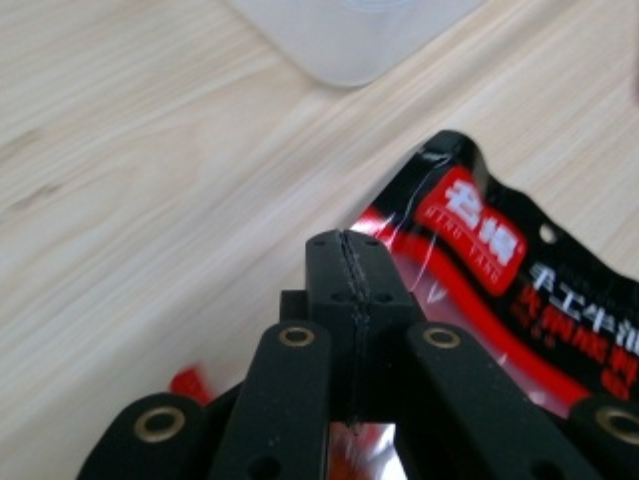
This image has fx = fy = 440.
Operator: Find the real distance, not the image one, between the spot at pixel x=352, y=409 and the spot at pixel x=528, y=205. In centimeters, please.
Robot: Close to 13.5 centimeters.
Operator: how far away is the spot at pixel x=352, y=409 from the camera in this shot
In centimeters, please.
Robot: About 7.9 centimeters from the camera.
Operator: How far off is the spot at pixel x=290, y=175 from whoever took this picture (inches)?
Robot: Approximately 6.9 inches.
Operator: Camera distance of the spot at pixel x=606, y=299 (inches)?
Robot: Estimated at 6.5 inches.
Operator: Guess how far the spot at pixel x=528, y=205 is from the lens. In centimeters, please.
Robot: Its depth is about 17.9 centimeters.
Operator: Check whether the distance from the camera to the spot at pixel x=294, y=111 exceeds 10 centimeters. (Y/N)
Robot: Y
